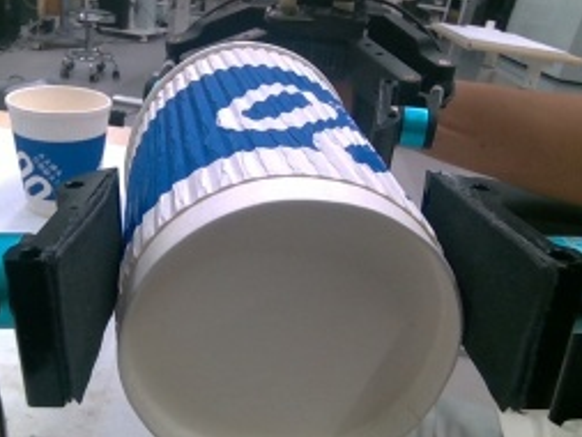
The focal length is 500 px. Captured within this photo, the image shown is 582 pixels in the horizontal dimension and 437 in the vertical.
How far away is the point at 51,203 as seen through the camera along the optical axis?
376 mm

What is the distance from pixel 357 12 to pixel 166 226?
19.4cm

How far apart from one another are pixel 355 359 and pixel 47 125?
33.0 cm

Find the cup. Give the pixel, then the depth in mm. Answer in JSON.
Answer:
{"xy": [279, 270], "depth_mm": 75}

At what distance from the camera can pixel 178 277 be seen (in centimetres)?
7.2

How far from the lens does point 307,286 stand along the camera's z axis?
7.7cm

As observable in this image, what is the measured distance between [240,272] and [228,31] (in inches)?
7.42

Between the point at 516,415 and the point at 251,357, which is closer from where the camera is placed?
the point at 251,357

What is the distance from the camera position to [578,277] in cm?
7.1

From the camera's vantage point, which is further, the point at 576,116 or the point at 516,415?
the point at 516,415

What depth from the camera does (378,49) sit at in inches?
8.68

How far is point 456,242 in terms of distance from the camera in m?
0.09

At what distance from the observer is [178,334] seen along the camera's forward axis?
7.6 centimetres

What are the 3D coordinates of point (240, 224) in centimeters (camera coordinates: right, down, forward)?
(-0.7, 0.1, 7.1)

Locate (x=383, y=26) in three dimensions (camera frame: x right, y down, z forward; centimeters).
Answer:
(4.2, -8.9, 23.4)

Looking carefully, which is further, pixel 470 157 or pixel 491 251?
pixel 470 157

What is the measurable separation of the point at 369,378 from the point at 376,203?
30 mm

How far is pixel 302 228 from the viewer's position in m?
0.07
